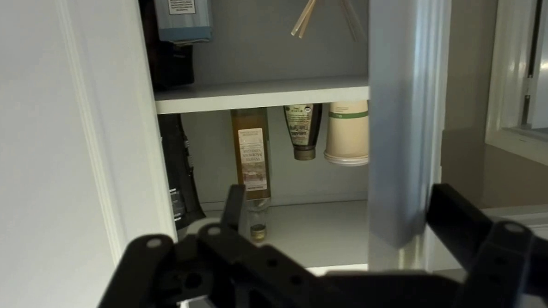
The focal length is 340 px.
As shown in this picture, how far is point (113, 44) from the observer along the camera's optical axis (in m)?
0.411

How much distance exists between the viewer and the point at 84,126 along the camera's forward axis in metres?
0.433

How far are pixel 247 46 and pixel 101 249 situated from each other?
1.496 feet

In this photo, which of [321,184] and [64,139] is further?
[321,184]

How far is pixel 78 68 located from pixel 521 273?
1.528 feet

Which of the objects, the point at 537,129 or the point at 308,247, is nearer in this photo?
the point at 308,247

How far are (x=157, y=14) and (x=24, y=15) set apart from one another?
0.566ft

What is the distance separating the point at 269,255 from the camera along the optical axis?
9.4cm

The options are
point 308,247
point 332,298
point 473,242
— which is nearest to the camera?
point 332,298

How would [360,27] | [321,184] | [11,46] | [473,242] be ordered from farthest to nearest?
[321,184], [360,27], [11,46], [473,242]

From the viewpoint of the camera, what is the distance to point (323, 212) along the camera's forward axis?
29.03 inches

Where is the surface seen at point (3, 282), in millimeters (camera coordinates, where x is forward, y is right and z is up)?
(487, -387, -184)

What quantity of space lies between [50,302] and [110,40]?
0.386m

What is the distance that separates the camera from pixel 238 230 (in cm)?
12.6

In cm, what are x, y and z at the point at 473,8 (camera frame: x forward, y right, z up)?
(132.7, 78.1, 57.0)

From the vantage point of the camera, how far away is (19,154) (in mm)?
439

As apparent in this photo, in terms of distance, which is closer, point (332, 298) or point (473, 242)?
point (332, 298)

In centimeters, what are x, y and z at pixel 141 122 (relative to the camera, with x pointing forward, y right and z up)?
(43.6, -17.0, 4.1)

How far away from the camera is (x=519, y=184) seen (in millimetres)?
1609

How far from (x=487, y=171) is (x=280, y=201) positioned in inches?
50.94

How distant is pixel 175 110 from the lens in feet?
1.570

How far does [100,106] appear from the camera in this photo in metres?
0.427

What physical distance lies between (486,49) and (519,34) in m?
0.296
